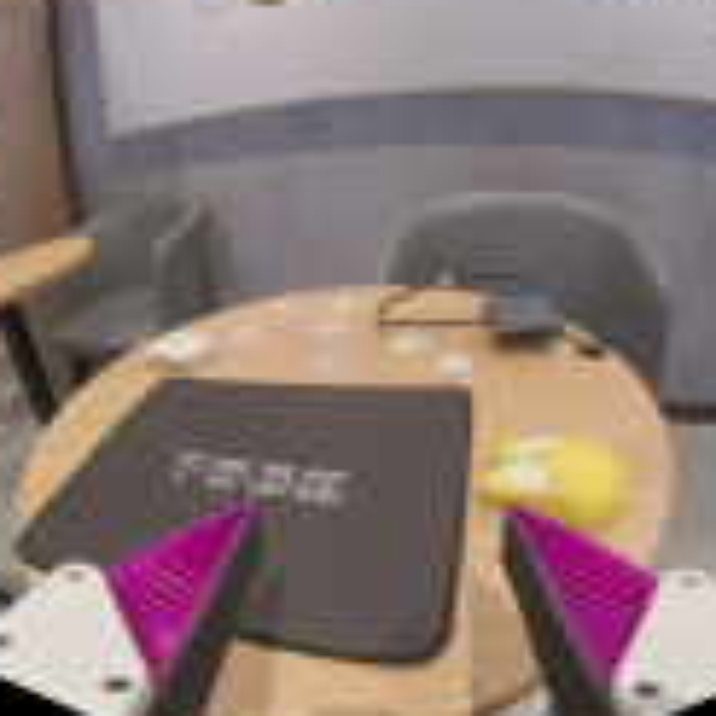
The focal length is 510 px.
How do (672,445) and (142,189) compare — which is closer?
(672,445)

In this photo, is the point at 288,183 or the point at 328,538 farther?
the point at 288,183

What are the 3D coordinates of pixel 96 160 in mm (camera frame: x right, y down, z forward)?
(-1101, -804, 1802)

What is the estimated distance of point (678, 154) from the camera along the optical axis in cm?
112.8

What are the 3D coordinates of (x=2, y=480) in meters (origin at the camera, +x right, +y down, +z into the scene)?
(-1.407, 0.502, 1.603)

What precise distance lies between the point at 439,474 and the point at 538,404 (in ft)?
0.401

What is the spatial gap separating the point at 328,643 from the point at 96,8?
2139 mm

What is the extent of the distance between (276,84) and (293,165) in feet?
0.901

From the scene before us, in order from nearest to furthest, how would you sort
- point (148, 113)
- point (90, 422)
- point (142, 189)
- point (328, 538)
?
point (328, 538), point (90, 422), point (148, 113), point (142, 189)

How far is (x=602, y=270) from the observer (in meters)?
1.095

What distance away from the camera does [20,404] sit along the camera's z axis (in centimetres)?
191.0

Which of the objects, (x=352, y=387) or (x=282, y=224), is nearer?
(x=352, y=387)

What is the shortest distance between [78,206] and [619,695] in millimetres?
2427

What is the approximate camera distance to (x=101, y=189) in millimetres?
1877

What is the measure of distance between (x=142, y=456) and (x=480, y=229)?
3.324ft

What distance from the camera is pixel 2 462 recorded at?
1703 mm

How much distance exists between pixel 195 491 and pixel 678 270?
1.490 meters

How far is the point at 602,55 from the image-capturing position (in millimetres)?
1042

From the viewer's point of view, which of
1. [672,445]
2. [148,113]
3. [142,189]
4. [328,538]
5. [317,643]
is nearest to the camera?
[317,643]

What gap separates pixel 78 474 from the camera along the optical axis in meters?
0.361

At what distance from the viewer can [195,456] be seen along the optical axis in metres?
0.378

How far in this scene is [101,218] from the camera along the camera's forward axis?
1.730m

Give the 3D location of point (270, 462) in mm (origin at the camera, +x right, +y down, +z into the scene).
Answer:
(-64, 77, 366)
